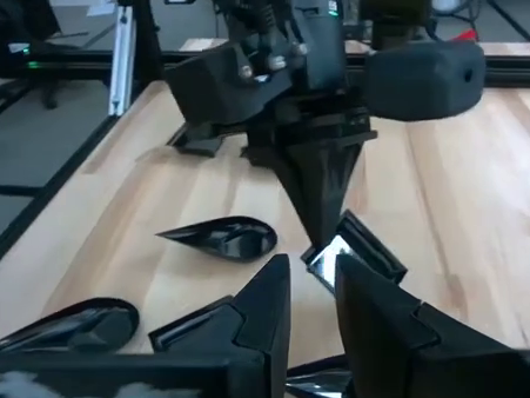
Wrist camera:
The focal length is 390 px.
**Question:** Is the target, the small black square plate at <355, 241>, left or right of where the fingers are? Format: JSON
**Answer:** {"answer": "right"}

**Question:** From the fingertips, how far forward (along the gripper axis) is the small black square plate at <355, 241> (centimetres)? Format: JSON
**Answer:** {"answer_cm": 13.9}

